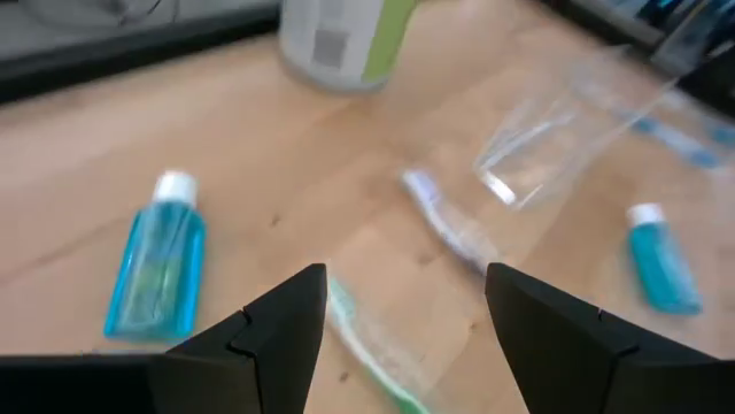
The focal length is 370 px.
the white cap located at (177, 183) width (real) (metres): 0.021
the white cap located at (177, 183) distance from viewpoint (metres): 0.204
